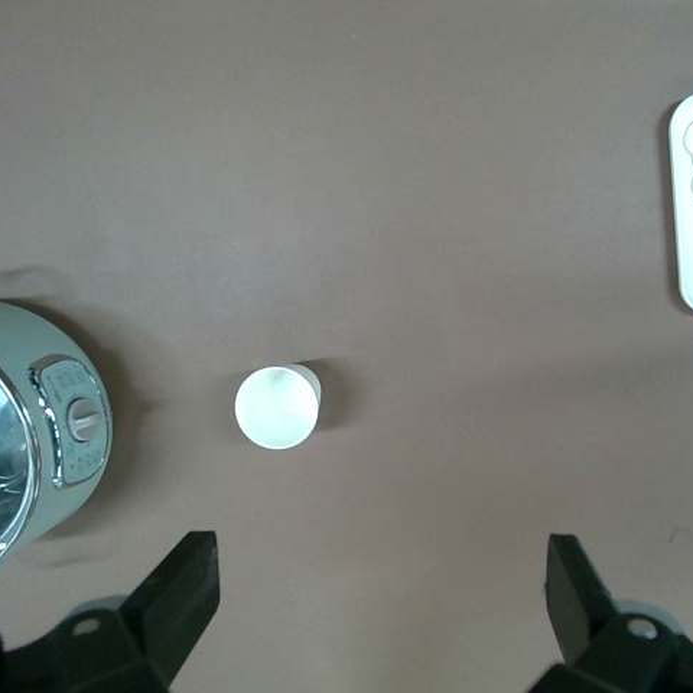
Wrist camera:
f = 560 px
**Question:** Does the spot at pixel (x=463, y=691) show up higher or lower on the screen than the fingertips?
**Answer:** lower

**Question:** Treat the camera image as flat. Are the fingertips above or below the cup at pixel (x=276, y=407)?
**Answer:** below

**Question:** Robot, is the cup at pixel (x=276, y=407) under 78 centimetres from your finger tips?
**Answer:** yes

